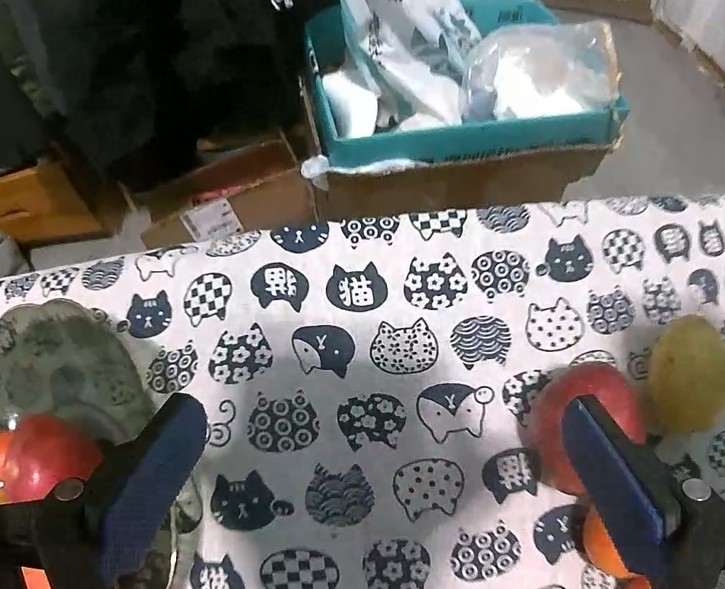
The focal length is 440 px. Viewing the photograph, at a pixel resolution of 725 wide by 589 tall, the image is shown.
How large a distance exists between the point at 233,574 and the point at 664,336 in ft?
0.970

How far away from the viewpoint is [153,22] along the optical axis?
1.266 feet

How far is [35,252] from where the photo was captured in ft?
2.515

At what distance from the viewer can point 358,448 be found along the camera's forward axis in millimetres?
235

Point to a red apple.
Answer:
[40,456]

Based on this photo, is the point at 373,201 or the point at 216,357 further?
the point at 373,201

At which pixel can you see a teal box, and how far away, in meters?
(470, 133), 0.394 meters

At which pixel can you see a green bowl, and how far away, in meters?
(58, 360), 0.273 meters

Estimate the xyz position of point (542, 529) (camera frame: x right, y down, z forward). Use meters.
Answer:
(0.105, 0.141, 0.216)

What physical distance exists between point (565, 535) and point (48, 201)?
2.918 ft

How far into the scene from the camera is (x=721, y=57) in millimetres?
1015

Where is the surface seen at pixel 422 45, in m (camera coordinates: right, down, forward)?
(0.061, -0.263, 0.403)

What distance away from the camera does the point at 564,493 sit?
0.226 metres

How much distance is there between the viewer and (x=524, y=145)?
0.418 metres

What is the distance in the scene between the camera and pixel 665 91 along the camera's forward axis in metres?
1.010

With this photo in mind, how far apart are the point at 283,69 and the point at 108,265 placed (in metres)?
0.333

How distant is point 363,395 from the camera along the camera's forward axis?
25.4 cm

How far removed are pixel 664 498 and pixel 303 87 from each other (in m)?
0.517

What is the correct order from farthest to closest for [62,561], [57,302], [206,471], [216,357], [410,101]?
[410,101], [57,302], [216,357], [206,471], [62,561]

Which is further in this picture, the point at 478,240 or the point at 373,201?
the point at 373,201
